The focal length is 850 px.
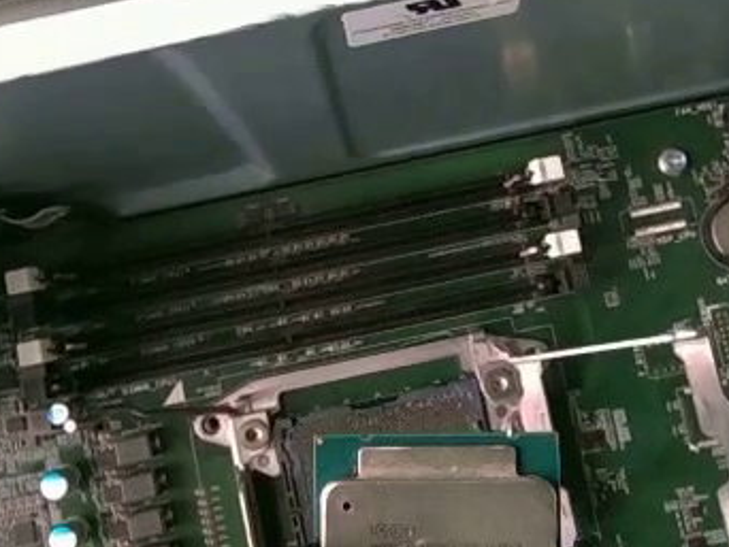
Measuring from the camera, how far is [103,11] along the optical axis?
9.8 cm

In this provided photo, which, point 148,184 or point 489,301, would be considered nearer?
point 148,184

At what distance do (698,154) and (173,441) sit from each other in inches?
6.81

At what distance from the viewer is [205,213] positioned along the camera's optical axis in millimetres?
249

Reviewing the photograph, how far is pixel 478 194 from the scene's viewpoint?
0.794ft

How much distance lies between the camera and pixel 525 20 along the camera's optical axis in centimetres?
15.0

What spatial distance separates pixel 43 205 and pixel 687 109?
7.22 inches

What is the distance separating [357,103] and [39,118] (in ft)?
0.214

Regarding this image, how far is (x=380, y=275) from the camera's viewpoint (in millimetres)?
244

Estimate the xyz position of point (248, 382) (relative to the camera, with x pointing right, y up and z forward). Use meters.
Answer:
(-0.033, -0.031, 0.244)

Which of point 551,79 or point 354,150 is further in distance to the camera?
point 354,150

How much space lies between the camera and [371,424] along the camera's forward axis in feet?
0.789

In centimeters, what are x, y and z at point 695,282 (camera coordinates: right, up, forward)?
(9.5, -0.2, 24.1)

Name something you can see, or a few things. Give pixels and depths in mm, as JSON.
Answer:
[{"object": "cpu cover", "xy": [723, 435], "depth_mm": 237}]

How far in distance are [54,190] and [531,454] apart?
131 mm

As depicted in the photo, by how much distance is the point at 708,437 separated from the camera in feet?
0.782

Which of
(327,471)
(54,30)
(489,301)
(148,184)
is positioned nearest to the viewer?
(54,30)

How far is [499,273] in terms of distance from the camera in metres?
0.241
